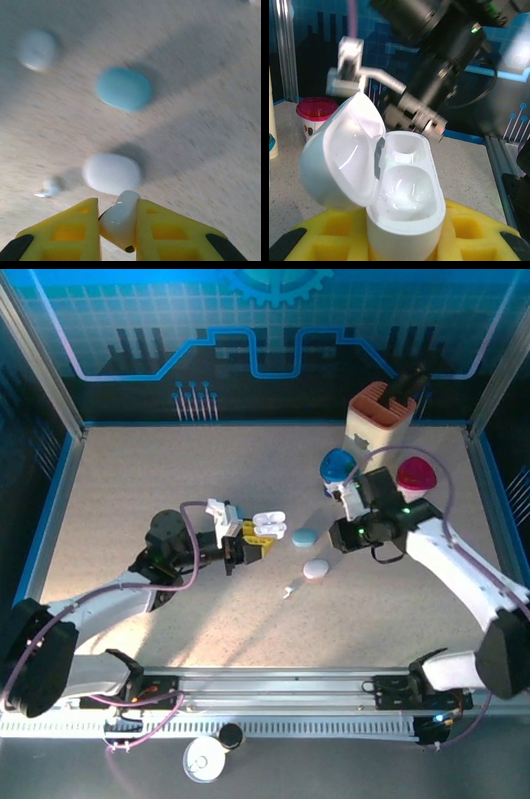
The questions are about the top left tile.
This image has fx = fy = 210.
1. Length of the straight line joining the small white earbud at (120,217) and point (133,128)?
Somewhere around 16.2 centimeters.
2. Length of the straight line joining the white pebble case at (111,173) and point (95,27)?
Somewhere around 17.4 centimeters.
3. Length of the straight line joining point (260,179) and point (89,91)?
Somewhere around 20.2 centimeters.
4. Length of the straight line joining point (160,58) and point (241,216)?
Somewhere around 18.2 centimeters.
